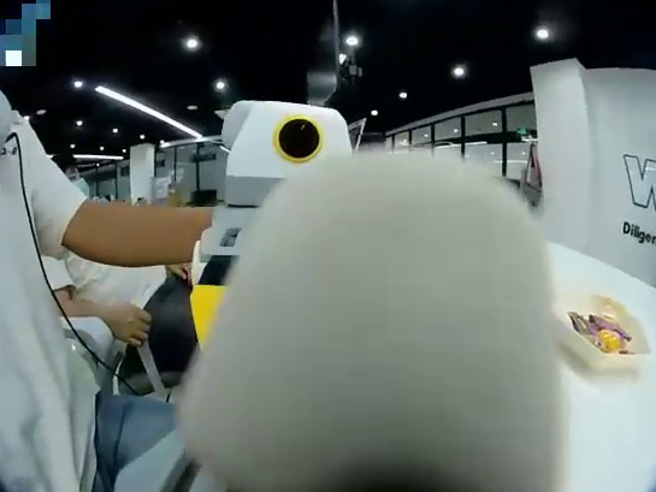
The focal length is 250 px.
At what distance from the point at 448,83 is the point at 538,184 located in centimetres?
240.6

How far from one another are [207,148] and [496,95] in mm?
5705

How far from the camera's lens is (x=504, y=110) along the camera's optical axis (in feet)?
8.976

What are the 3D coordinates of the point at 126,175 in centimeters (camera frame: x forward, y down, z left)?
(437.9, -172.4, 465.2)

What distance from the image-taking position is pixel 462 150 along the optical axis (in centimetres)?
379.5

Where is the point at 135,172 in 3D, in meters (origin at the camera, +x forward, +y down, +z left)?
(4.443, -1.757, 4.412)

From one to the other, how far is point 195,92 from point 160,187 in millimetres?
2465

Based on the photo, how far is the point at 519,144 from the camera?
263.9cm

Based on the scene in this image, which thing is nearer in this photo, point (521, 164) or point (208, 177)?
point (521, 164)

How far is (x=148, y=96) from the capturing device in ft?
10.090

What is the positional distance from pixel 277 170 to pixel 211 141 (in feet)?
19.333

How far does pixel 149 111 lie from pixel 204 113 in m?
1.179

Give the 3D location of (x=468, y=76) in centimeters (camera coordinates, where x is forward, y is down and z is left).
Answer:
(273.8, -256.6, -209.5)

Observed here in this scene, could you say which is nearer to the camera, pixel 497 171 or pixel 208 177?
pixel 497 171

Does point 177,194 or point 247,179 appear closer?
point 247,179

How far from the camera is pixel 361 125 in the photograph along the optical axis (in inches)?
30.89

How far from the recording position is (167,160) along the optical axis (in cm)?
468.7

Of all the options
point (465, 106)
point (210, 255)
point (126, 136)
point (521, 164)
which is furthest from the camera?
point (126, 136)

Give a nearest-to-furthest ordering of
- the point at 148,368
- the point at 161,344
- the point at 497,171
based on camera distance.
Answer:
the point at 148,368 → the point at 161,344 → the point at 497,171

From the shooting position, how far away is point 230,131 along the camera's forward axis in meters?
0.144

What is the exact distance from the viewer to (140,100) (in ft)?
10.130

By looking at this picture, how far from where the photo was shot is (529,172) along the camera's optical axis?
74.80 inches

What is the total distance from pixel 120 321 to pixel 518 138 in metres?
4.218
